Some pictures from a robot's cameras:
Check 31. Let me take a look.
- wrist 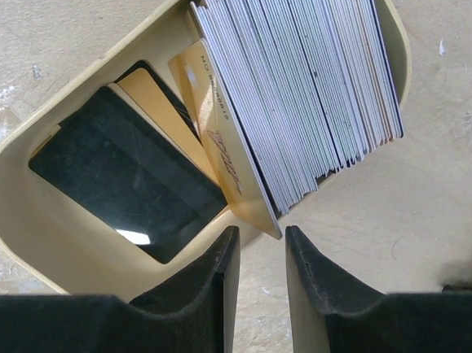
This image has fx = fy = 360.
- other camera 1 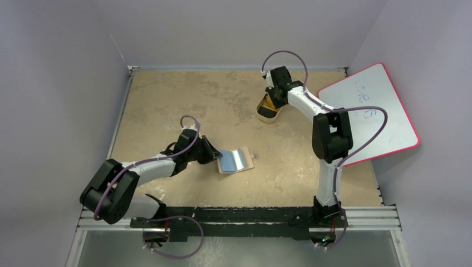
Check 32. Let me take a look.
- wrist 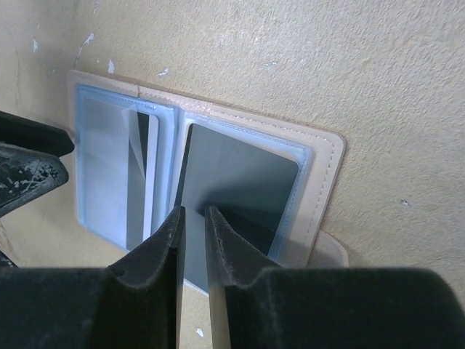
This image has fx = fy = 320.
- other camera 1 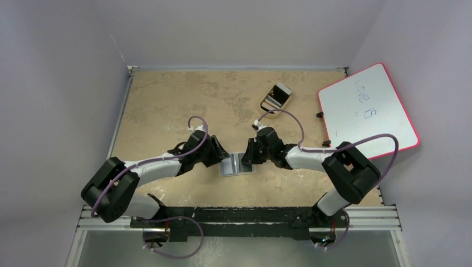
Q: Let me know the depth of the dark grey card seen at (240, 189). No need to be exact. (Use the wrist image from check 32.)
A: 144mm from the camera.
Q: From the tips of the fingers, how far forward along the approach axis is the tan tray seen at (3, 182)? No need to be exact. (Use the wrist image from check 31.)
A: 13mm from the fingertips.
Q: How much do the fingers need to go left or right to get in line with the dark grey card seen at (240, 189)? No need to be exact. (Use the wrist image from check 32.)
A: Probably 21mm to the right.
